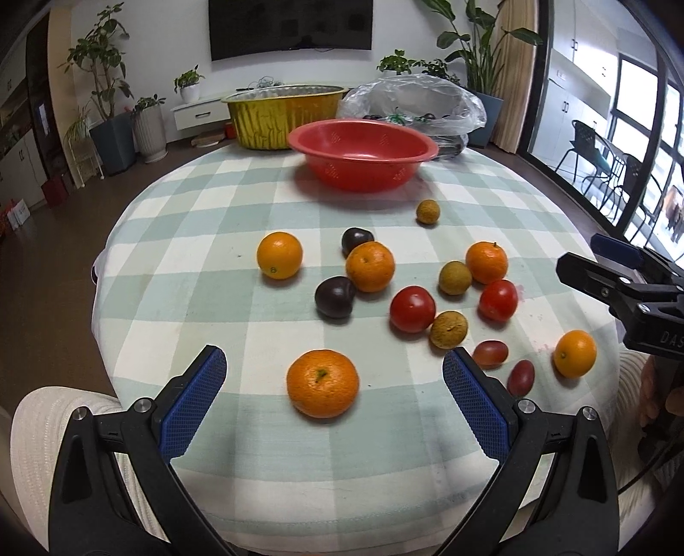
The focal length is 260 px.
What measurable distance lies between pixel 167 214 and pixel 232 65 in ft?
7.40

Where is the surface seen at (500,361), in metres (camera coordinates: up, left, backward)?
(-0.060, -0.115, -0.147)

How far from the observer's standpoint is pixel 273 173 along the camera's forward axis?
0.35 m

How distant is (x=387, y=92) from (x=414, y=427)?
0.53 meters

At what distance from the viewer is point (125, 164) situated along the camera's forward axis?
1709mm

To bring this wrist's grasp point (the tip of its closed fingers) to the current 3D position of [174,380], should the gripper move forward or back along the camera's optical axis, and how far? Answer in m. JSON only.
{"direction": "back", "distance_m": 0.055}

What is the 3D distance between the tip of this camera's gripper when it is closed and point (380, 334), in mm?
57

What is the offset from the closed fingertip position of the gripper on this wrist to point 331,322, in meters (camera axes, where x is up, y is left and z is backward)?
(0.001, 0.001, -0.052)

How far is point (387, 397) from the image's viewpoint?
0.14 meters

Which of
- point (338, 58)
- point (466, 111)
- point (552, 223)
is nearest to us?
point (552, 223)

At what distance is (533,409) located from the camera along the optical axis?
0.188 ft

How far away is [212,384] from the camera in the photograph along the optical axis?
0.09 meters

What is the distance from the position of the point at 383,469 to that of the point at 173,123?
8.871 ft

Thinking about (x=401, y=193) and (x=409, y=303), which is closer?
(x=409, y=303)

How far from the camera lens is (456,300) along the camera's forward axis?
0.20m

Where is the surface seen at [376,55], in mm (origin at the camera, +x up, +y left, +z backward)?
(1908, -372, -1693)

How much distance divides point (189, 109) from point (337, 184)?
211.8 cm

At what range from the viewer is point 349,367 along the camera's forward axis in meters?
0.13

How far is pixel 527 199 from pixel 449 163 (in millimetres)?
154

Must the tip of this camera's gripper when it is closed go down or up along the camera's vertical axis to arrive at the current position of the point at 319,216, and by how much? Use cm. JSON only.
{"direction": "up", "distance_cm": 9.6}

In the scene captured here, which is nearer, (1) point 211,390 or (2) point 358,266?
(1) point 211,390

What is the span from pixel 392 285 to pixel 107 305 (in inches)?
10.42

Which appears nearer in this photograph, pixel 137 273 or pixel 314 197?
pixel 137 273

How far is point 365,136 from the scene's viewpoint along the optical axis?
1.253 ft

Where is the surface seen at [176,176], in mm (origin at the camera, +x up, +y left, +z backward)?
(165, 266, -368)

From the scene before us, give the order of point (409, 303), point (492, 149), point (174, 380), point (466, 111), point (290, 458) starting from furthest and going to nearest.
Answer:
point (492, 149)
point (466, 111)
point (409, 303)
point (290, 458)
point (174, 380)

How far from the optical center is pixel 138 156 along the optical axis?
1.86 m
